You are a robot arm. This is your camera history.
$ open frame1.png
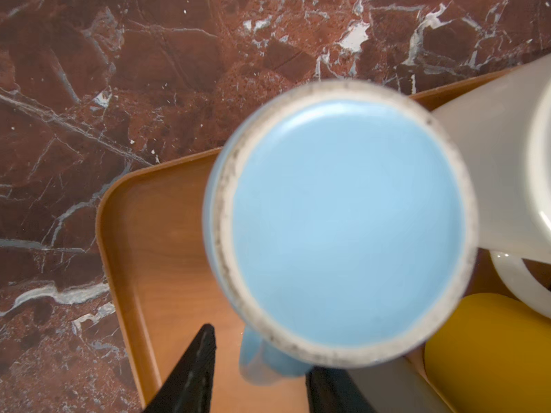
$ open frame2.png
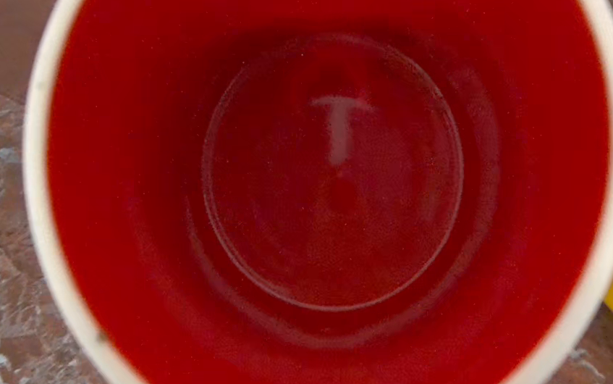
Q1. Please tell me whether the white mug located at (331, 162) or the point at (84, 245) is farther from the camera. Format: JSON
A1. {"result": "white mug located at (331, 162)"}

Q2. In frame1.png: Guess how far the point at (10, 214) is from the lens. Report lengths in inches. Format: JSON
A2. {"result_in": 5.9}

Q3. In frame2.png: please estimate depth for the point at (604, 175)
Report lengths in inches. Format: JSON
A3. {"result_in": 2.5}

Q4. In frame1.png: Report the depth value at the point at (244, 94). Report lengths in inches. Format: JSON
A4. {"result_in": 6.1}

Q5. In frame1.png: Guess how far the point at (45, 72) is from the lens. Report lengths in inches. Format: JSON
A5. {"result_in": 5.8}

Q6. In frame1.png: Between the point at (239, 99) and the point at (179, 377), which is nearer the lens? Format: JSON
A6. {"result": "point at (179, 377)"}

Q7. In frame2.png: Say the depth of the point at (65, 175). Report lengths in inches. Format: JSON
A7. {"result_in": 2.9}

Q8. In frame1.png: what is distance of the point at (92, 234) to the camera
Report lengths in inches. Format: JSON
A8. {"result_in": 6.1}

